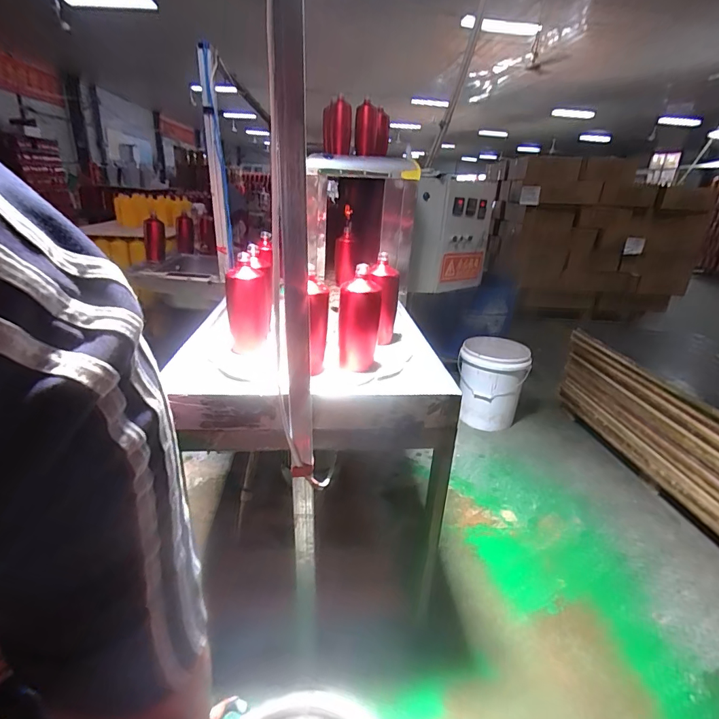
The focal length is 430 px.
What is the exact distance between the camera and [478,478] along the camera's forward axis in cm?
165.5

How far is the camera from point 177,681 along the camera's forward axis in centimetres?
25.3

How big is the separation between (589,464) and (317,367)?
143.3 cm

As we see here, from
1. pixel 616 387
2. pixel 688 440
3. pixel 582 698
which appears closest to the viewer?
pixel 582 698

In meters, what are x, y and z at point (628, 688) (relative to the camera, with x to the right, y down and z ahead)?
(0.613, 0.749, 0.973)

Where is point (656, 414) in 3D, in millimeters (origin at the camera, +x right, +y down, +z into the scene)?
(1092, 201, 1575)

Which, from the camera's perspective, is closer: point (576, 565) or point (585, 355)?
point (576, 565)

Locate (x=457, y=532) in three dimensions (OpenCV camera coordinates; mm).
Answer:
(315, 558, 1380)

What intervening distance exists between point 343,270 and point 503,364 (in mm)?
819

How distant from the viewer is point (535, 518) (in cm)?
145.5

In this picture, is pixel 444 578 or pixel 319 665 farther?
pixel 444 578

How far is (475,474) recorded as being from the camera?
66.00 inches

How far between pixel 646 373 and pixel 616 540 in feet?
2.06

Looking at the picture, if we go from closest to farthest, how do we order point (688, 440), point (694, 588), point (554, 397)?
point (694, 588), point (688, 440), point (554, 397)

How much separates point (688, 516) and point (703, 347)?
2.794 ft

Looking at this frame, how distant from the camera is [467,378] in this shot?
1.90 m

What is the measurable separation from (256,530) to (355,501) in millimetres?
374

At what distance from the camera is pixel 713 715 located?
0.93 metres

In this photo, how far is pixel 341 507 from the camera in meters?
1.44

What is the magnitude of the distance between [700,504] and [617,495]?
244 millimetres

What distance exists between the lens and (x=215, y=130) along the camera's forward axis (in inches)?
53.55

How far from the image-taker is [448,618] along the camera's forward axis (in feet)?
3.69

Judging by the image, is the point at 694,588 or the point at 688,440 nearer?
the point at 694,588
